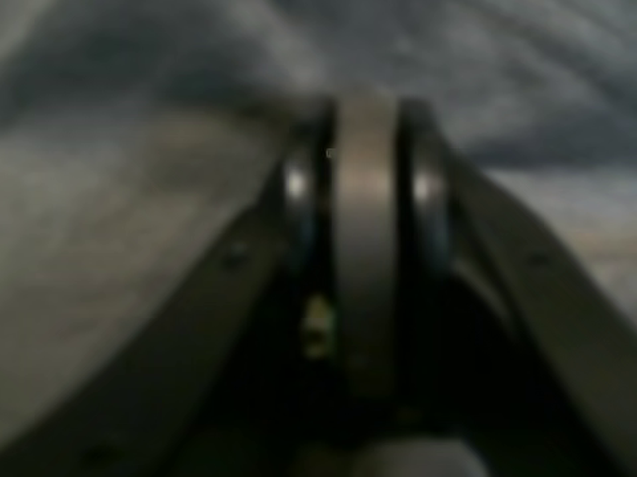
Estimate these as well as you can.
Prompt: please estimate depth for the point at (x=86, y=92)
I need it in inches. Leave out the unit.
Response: 4.1

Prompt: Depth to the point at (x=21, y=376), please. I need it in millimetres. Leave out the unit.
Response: 102

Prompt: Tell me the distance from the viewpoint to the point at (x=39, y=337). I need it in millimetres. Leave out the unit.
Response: 103

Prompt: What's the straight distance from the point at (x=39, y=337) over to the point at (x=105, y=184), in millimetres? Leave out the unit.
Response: 23

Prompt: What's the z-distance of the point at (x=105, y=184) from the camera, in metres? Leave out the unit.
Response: 0.108

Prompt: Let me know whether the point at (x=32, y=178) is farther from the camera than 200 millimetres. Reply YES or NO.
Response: NO.

